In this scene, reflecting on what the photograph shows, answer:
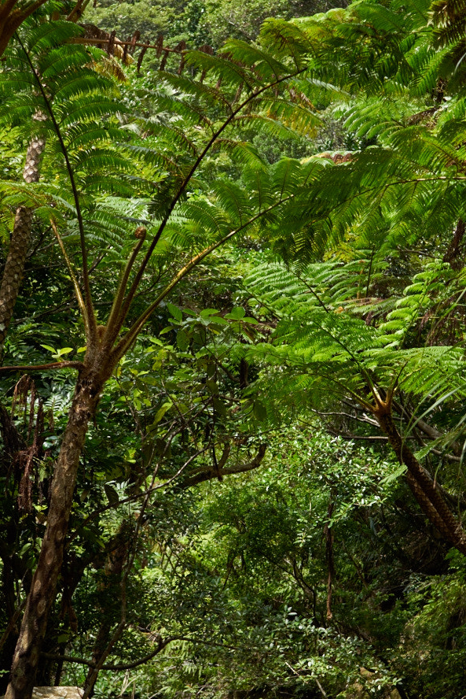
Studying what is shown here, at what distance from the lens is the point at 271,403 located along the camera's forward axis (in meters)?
5.99

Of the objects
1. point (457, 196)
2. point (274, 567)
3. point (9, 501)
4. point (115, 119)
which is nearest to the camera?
point (457, 196)

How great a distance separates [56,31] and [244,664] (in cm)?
645

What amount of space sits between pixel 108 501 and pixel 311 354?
10.3ft

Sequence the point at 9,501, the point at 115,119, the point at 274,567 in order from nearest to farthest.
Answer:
the point at 115,119 → the point at 9,501 → the point at 274,567

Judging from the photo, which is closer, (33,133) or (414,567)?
(33,133)

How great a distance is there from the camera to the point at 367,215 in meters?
5.09

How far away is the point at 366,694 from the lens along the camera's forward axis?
11098 millimetres

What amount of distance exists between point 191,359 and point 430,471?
3.93 m

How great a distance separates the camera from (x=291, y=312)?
5.30 meters

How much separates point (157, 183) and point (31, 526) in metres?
2.89

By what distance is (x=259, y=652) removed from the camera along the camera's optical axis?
8945mm

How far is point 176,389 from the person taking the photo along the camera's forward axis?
22.6 feet

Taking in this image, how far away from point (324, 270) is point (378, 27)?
120 cm

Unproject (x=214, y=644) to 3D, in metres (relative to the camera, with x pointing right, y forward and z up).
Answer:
(-0.16, 8.43, -2.57)

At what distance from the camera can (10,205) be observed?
5638mm

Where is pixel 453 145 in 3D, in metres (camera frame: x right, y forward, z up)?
(1.09, 4.98, 0.98)

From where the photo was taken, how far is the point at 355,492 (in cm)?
1032

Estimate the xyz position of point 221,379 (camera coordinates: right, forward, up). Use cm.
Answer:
(-9, 774, -24)

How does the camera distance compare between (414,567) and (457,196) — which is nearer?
(457,196)

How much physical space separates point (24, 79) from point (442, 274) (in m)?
2.36

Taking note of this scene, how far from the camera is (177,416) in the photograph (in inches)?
284
